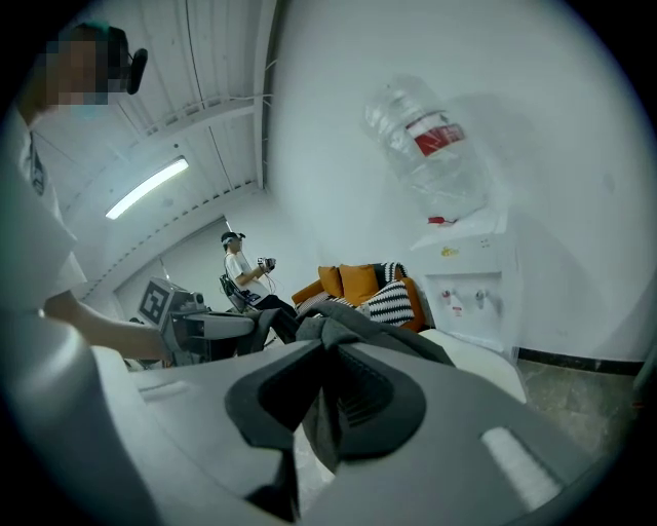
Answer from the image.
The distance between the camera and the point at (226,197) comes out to 9.0 feet.
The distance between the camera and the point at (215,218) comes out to 8.9 feet.
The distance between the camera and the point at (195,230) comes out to 8.5 feet.
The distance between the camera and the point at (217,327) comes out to 0.6 feet.
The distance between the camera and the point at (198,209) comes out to 8.4 feet.
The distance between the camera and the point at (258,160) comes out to 6.9 feet.
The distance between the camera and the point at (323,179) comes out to 4.2 feet.
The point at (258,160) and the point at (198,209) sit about 5.6 feet from each other.
